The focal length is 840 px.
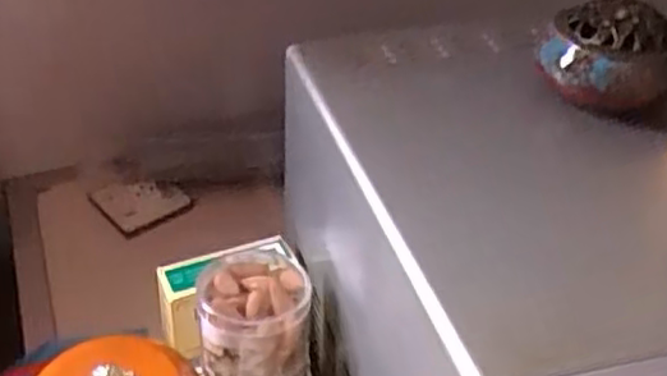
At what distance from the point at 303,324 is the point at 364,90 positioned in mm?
174

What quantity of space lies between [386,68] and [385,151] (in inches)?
2.40

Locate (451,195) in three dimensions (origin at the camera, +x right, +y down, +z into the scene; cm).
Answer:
(8.5, 0.5, 61.7)

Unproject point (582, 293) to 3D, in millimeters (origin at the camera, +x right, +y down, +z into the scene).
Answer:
(168, 72, 589)

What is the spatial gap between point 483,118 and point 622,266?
13.4cm

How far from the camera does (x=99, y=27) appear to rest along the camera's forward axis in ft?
4.110

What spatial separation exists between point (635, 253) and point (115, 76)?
93.8 centimetres

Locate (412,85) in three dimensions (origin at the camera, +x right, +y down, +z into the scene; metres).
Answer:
(0.055, -0.074, 0.601)

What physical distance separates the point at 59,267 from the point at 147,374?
517mm

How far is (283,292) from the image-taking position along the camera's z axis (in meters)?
0.568

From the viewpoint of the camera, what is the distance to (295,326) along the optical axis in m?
0.554

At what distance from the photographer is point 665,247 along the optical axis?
55.4 cm

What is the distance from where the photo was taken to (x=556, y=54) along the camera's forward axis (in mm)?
546

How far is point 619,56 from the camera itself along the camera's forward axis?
52.4cm

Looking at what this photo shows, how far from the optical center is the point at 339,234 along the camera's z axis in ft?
2.130

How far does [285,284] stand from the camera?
56.9 cm

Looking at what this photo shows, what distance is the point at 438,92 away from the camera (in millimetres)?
595

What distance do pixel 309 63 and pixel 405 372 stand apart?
0.761ft
